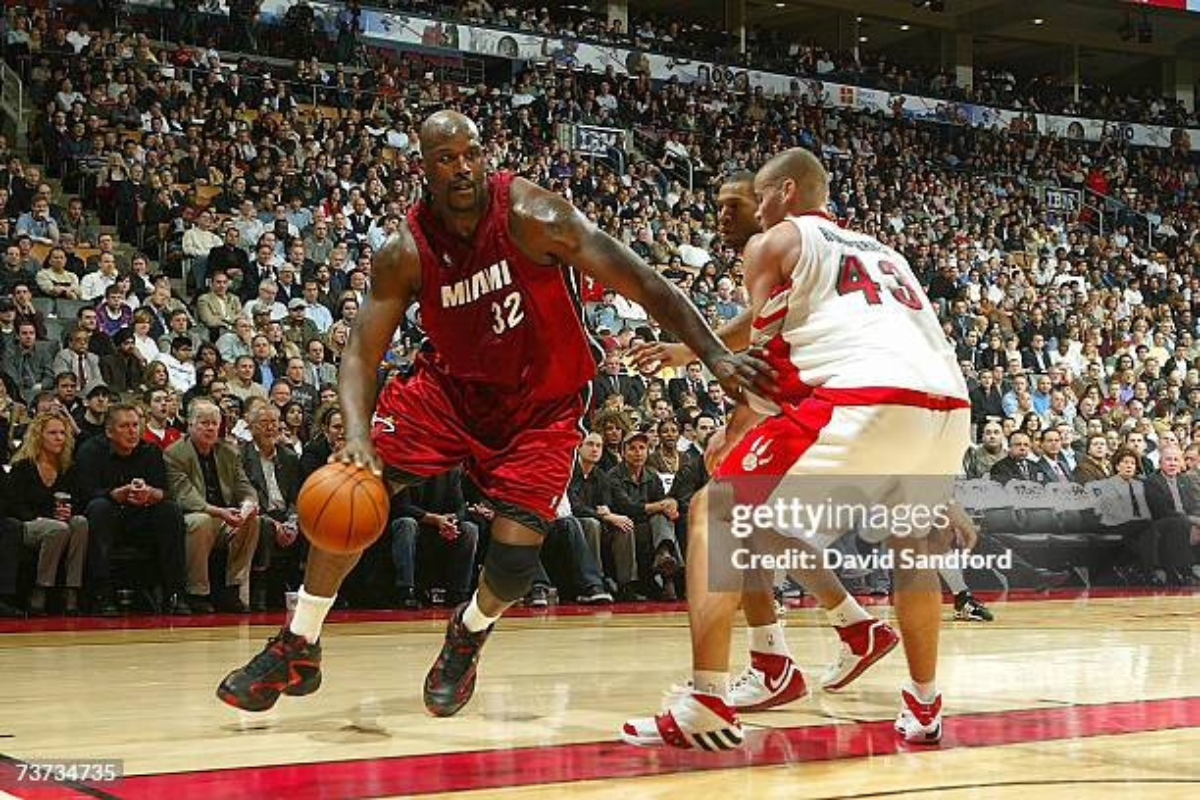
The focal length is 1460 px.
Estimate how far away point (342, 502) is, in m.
3.617
